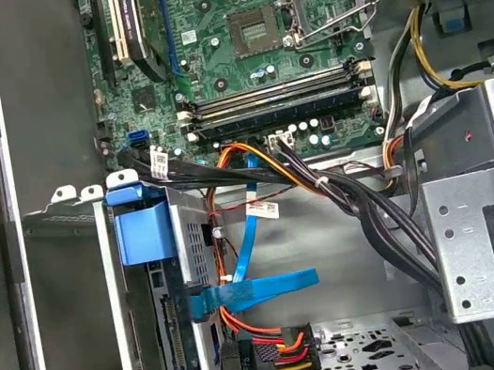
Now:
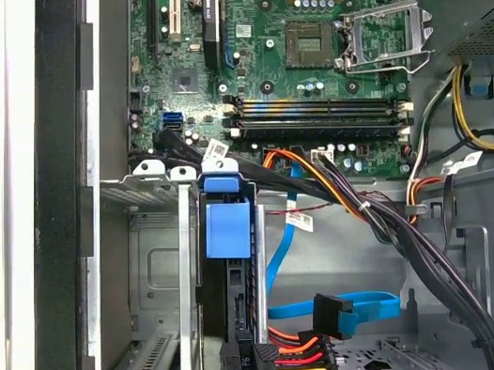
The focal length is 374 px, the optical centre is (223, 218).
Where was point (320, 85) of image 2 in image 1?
[271, 69]
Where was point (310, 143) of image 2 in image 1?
[273, 128]
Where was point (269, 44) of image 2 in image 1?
[214, 43]
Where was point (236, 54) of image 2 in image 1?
[183, 62]
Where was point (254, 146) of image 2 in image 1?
[216, 145]
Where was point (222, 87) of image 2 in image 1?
[177, 96]
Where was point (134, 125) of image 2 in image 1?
[105, 152]
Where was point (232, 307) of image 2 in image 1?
[159, 308]
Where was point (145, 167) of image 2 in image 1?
[60, 194]
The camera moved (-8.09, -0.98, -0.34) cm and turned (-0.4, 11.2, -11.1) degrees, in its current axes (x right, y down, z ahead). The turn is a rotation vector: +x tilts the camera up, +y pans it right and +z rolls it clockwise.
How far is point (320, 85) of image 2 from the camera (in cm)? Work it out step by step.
Match in image 1: (271, 69)
Lens distortion: small
With the camera's turn undone = (271, 69) rotated by (0.4, -11.2, 11.1) degrees = (226, 73)
Shift in x = 226 - 320 = -94 px
Pixels from centre = 226 - 223 = 3 px
Depth = (focal length * move right - pixels from centre * move ahead) / shift = (374 * (-8.09) - 3 * (-0.34)) / (-94) = (-3025.66 - (-1.02)) / (-94) = -3024.64 / (-94) = 32.2 cm
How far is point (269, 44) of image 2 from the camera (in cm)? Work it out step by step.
Match in image 1: (214, 43)
Lens distortion: small
With the camera's turn undone = (214, 43) rotated by (0.4, -11.2, 11.1) degrees = (175, 32)
Shift in x = 175 - 269 = -94 px
Pixels from centre = 175 - 223 = -48 px
Depth = (focal length * move right - pixels from centre * move ahead) / shift = (374 * (-8.09) - (-48) * (-0.34)) / (-94) = (-3025.66 - 16.32) / (-94) = -3041.98 / (-94) = 32.4 cm
